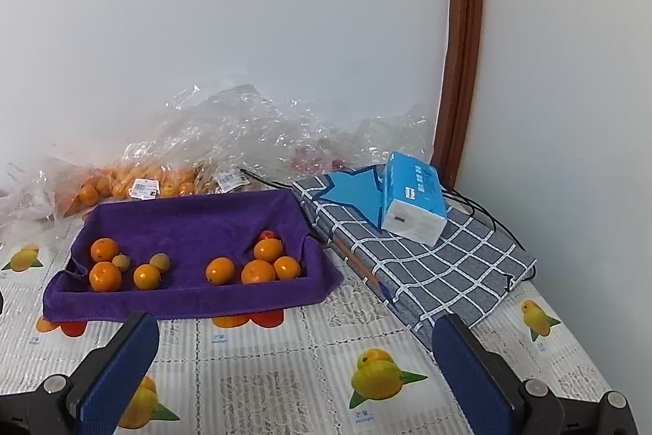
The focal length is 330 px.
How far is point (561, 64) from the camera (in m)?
0.375
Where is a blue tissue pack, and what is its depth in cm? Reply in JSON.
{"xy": [413, 205], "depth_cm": 43.3}
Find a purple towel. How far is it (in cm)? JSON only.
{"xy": [200, 229], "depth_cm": 49.5}
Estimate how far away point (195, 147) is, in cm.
59.5
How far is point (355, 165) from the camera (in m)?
0.623
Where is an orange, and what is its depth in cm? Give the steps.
Position in the image: (257, 271)
Opposite edges: (242, 273), (274, 269)
Size in pixels = √((274 - 242)² + (273 - 269)²) = 32 px
Actual size ≈ 3.8 cm
Distance from the camera = focal length · actual size / size in pixels = 330 · 3.8 / 32 = 39.2 cm
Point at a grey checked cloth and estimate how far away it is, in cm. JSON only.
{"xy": [474, 264], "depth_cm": 41.5}
